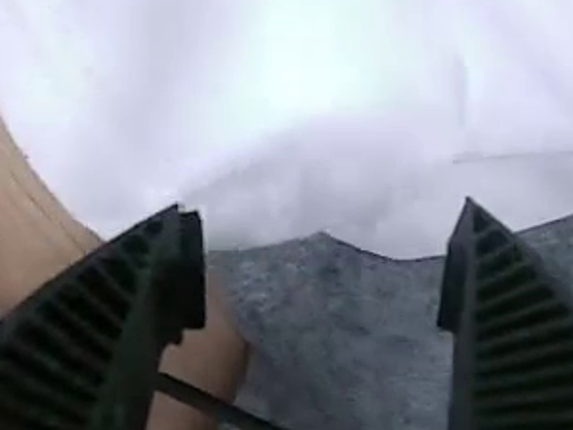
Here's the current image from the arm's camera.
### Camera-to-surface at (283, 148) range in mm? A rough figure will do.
167 millimeters.

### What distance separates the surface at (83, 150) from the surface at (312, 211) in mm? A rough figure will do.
47 millimeters.

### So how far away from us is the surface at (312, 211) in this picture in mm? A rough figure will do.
175 millimeters.

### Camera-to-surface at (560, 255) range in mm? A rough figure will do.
183 millimeters.

